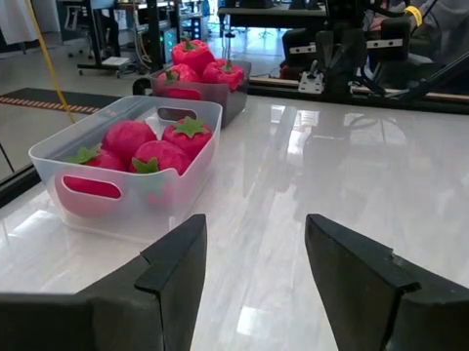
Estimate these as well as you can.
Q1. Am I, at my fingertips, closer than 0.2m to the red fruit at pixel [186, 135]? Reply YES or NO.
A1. NO

